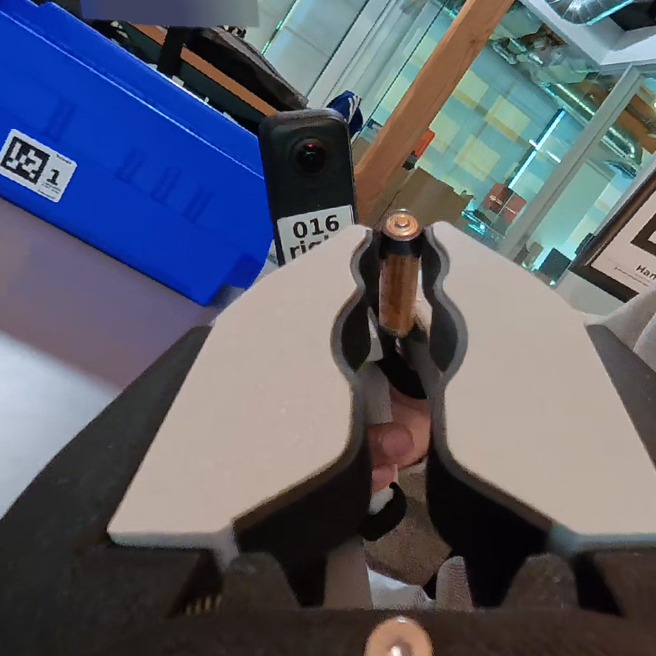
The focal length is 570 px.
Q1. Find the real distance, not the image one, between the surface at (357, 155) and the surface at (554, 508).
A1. 4391 mm

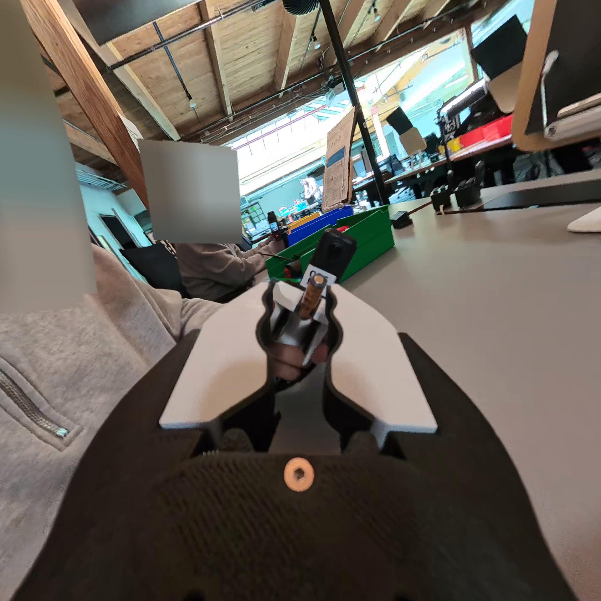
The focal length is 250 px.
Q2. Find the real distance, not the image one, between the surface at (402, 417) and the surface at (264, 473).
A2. 37 mm

